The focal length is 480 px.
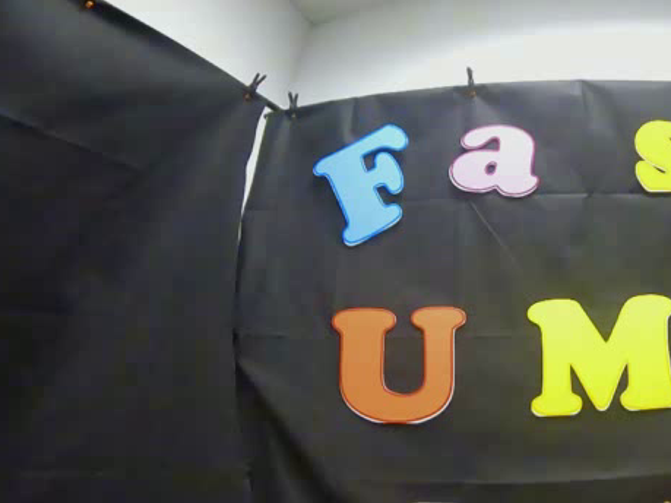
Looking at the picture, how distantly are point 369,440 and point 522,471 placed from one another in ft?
1.21

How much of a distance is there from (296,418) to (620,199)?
1.03 m

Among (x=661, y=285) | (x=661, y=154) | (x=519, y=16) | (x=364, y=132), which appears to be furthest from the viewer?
(x=519, y=16)

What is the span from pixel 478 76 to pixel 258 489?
149.5 centimetres

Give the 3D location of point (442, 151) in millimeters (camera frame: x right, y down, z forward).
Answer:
(275, -315, 1245)

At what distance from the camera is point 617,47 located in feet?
5.50

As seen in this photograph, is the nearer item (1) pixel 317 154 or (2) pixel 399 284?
(2) pixel 399 284

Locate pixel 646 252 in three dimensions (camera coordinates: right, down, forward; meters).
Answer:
(0.722, -0.015, 0.922)

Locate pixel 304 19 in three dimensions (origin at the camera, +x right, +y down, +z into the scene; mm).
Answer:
(-360, -1591, 2599)

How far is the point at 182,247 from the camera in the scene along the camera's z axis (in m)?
1.15

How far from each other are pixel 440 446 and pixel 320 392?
12.89 inches

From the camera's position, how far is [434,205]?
1.19 metres

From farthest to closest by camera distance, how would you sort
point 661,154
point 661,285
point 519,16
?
1. point 519,16
2. point 661,154
3. point 661,285

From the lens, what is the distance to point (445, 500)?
2.970 feet

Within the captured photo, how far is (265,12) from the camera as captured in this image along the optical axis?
2.34 metres

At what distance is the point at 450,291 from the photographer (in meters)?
1.08

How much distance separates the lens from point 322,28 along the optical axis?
255.1cm

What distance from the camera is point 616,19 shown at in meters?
1.75

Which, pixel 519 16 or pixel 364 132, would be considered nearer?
pixel 364 132

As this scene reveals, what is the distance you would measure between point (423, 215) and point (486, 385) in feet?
1.67

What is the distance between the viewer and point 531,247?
3.426 feet

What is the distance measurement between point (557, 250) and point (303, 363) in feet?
2.31

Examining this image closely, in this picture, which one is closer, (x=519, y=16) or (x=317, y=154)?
(x=317, y=154)
